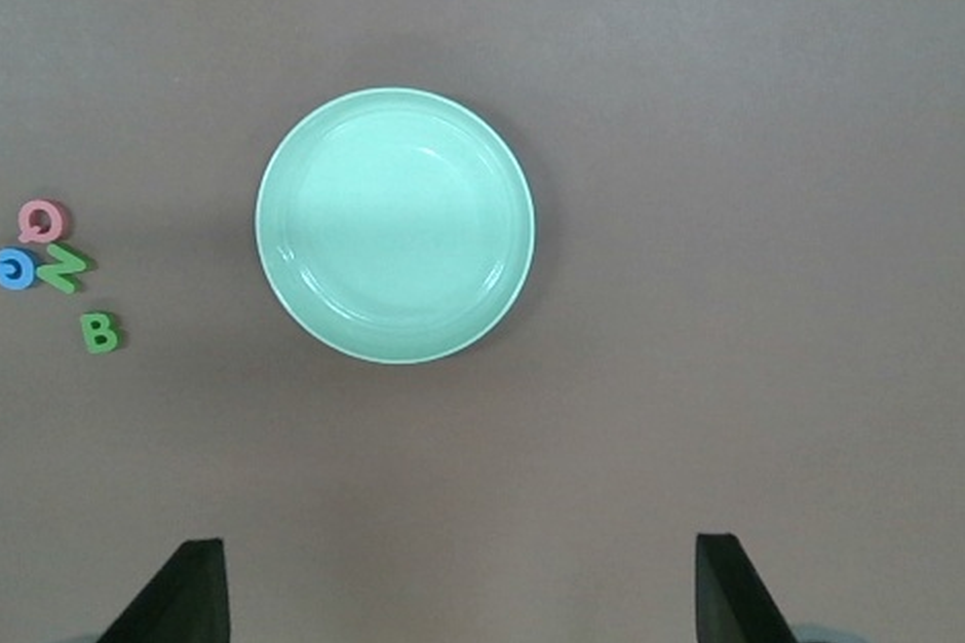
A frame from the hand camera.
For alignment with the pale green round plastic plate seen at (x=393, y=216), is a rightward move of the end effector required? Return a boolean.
False
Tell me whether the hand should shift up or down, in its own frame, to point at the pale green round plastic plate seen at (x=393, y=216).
Up.
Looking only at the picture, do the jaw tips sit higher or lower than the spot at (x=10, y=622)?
Higher.
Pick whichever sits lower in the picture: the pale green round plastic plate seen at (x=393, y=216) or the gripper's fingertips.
The gripper's fingertips.
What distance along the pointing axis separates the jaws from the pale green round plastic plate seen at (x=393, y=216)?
429 millimeters.
